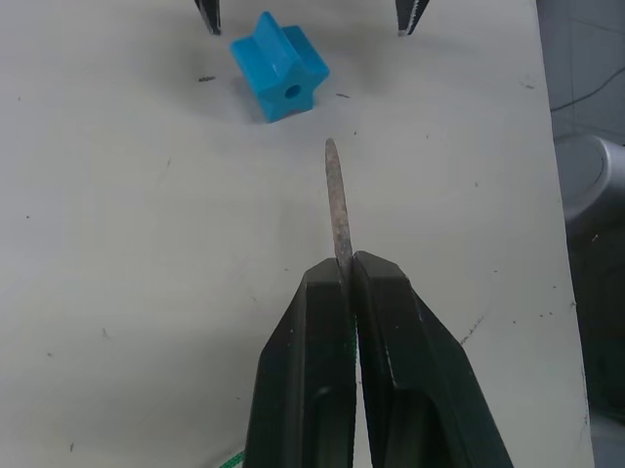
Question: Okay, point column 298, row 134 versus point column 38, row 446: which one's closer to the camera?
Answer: point column 38, row 446

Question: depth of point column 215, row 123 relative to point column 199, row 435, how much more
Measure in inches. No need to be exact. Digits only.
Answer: 2

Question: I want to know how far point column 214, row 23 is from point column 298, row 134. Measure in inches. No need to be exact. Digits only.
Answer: 2

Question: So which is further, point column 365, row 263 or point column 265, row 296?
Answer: point column 265, row 296

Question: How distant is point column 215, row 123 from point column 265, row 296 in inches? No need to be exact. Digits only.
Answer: 3

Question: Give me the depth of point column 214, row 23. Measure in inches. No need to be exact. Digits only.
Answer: 6

